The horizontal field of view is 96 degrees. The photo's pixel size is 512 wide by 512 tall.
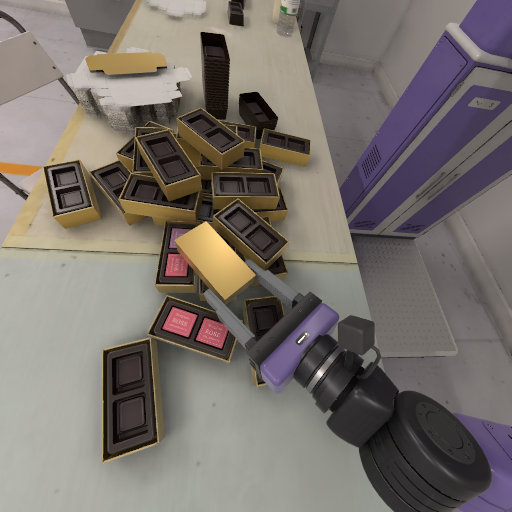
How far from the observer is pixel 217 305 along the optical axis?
1.006 feet

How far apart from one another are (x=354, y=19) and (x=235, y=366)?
3189 millimetres

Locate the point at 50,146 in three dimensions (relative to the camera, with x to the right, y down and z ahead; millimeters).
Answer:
(-1261, -672, 1407)

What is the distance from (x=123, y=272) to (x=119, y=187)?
157mm

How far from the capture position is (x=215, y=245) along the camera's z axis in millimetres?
350

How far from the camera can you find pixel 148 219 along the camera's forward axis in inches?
16.94

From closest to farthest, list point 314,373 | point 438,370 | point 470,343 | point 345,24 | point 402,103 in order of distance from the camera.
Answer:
point 314,373 < point 402,103 < point 438,370 < point 470,343 < point 345,24

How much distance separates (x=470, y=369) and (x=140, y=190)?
5.477 ft

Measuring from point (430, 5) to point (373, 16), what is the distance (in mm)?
477

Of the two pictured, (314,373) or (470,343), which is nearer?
(314,373)

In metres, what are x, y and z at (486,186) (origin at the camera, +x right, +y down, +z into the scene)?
(0.894, -0.270, 0.889)

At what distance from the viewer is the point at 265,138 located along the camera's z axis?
0.539 meters

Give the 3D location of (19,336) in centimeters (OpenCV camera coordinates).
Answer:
(-32.6, 11.1, 31.6)

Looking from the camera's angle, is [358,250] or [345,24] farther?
[345,24]

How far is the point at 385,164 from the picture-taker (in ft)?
2.639

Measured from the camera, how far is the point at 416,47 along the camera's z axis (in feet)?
6.581

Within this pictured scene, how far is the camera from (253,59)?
0.766 meters

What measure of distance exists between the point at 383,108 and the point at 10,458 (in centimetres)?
301.0

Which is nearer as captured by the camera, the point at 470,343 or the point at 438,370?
the point at 438,370

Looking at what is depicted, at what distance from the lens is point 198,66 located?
694 millimetres

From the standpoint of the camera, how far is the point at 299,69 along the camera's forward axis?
30.85 inches

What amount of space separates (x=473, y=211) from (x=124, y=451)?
2.048 meters

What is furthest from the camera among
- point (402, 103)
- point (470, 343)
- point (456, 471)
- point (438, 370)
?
point (470, 343)
